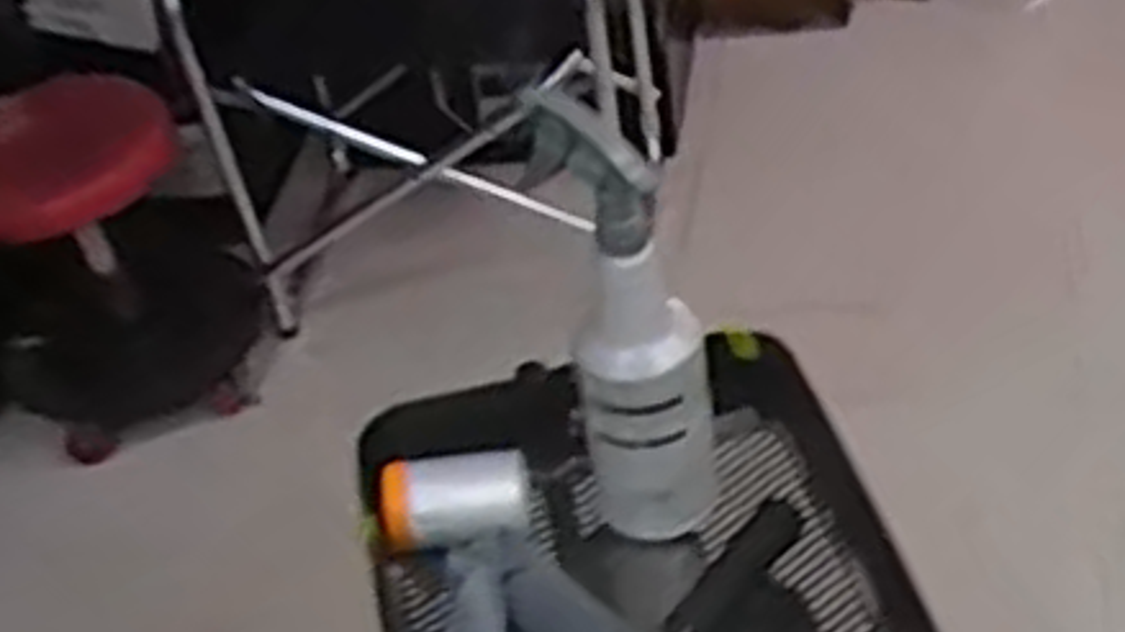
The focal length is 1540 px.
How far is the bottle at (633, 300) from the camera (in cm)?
99.7
